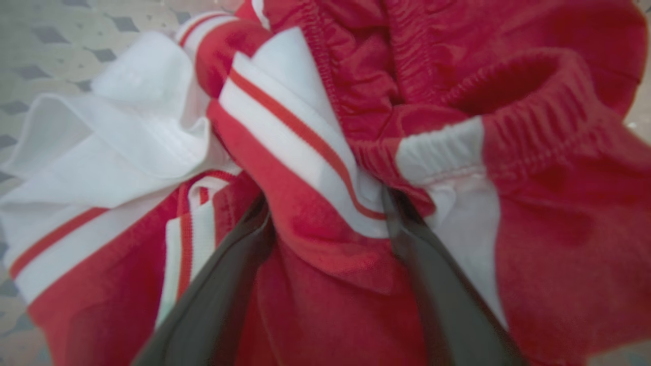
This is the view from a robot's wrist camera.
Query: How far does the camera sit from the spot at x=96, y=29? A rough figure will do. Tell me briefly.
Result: Depth: 169 mm.
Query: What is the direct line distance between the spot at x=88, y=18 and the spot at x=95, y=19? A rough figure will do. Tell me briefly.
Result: Around 7 mm.
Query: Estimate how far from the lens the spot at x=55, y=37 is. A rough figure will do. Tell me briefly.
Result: Estimated at 173 mm.
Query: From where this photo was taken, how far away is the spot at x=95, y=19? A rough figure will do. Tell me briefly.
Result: About 168 mm.
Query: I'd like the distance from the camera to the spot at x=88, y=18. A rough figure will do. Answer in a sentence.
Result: I'd estimate 168 mm.
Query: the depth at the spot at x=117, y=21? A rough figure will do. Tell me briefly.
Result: Around 163 mm.
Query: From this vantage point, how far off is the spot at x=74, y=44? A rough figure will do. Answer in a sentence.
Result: It's roughly 173 mm from the lens.
